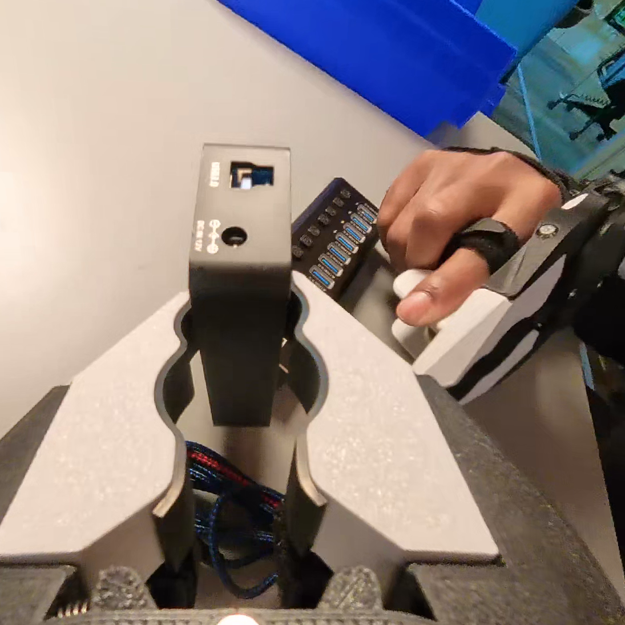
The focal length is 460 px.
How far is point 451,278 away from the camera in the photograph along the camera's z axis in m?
0.231

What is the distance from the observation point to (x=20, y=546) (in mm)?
56

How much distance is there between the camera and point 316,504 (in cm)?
7.0

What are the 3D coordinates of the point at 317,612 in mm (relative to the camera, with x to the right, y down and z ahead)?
(0, 35, 52)

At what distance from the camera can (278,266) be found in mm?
105

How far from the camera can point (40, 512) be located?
61 mm

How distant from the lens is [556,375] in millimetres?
397

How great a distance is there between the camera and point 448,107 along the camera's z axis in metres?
0.468

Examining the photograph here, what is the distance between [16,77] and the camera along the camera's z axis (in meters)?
0.249

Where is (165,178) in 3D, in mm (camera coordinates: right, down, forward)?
(-92, -81, 273)

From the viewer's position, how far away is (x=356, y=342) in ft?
0.355
